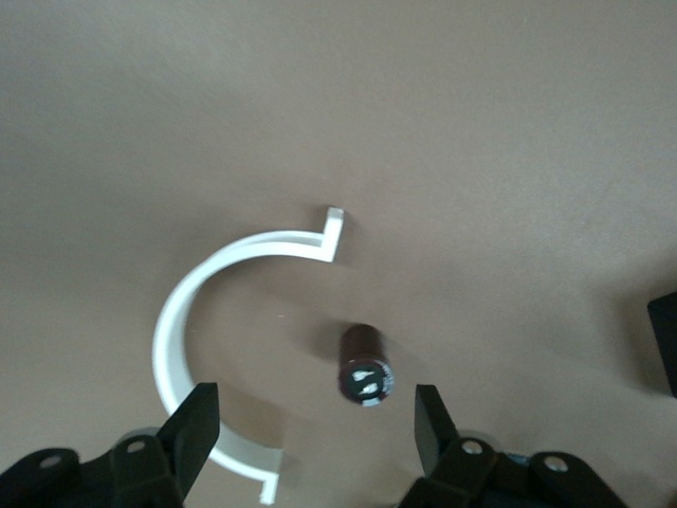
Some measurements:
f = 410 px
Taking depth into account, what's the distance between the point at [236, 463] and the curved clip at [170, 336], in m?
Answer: Best guess: 0.094 meters.
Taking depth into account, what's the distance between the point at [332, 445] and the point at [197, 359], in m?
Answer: Best guess: 0.109 meters.
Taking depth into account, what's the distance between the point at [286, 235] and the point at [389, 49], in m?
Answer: Best guess: 0.116 meters.
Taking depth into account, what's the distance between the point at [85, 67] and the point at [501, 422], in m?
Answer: Best guess: 0.333 meters.
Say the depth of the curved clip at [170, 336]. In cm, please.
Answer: It's roughly 24.2 centimeters from the lens.
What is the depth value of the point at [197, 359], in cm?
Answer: The depth is 26.6 centimeters.
